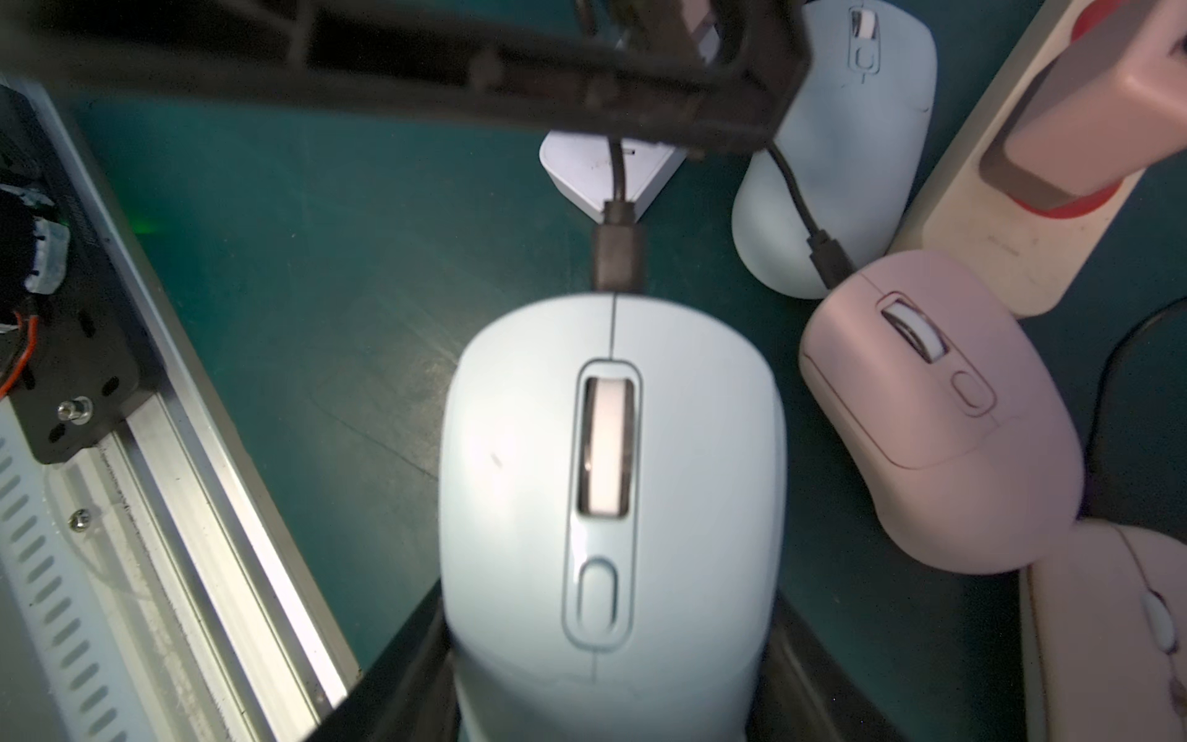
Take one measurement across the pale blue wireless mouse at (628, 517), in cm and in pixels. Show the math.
Actual size ≈ 5.9 cm
Edge pixels: (440, 517), (782, 517)
Apparent size = 782 − 440 = 342 px
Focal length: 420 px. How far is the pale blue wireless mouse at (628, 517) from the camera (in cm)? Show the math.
Distance from the camera = focal length × actual size ÷ apparent size = 420 × 5.9 ÷ 342 = 7.2 cm
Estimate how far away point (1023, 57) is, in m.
0.14
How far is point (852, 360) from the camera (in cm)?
13.7
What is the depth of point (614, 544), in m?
0.07
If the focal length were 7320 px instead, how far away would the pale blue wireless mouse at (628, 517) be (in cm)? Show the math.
Distance from the camera = focal length × actual size ÷ apparent size = 7320 × 5.9 ÷ 342 = 126.3 cm
